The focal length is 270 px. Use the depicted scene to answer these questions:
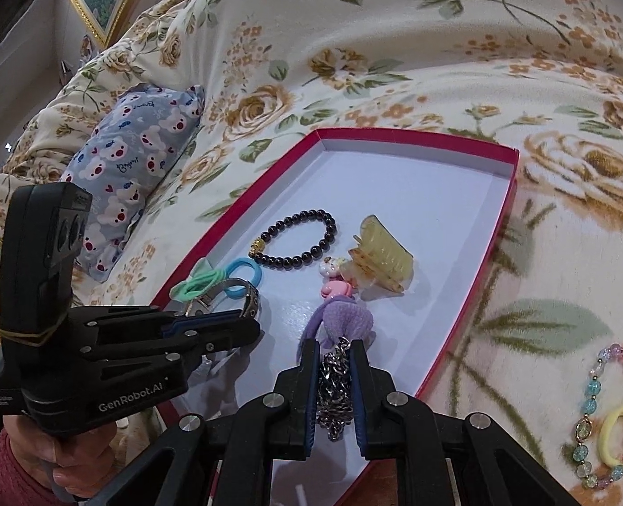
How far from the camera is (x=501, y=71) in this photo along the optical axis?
0.785ft

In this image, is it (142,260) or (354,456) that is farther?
(142,260)

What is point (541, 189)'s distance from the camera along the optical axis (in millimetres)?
141

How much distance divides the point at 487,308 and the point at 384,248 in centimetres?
6.7

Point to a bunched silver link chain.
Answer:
(335, 393)

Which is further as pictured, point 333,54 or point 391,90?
point 333,54

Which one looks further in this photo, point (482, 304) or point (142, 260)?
point (142, 260)

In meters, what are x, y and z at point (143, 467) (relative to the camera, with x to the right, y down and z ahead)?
(-0.045, 0.053, 0.044)

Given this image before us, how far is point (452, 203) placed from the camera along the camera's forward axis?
6.95 inches

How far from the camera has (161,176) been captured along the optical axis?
2.038 feet

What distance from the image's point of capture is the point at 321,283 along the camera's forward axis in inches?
7.18

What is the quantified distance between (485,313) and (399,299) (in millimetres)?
50

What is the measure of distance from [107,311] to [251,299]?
0.351ft

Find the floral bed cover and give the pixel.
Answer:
(458, 37)

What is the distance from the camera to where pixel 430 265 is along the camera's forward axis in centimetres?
15.6

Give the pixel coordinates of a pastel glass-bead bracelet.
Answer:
(609, 415)

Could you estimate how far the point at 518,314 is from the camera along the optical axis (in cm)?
11.1

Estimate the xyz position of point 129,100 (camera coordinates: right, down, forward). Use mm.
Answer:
(-503, -429, 543)

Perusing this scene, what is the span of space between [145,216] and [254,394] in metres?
0.567

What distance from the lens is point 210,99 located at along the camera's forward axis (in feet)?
1.867
